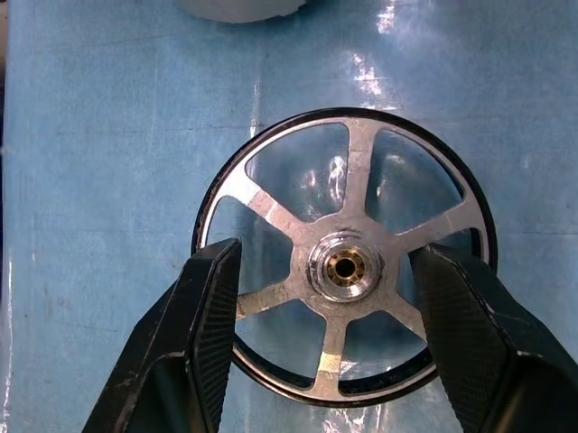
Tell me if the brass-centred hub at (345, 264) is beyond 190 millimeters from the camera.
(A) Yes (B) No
B
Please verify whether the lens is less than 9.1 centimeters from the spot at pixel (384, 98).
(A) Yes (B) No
B
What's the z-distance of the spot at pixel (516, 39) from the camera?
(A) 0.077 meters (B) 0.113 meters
B
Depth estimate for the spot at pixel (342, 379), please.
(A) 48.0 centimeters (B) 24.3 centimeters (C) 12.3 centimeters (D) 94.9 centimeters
C
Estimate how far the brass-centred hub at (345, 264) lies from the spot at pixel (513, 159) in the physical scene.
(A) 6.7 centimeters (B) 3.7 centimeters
A
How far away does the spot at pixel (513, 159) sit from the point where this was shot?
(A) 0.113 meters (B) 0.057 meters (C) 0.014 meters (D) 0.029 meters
A
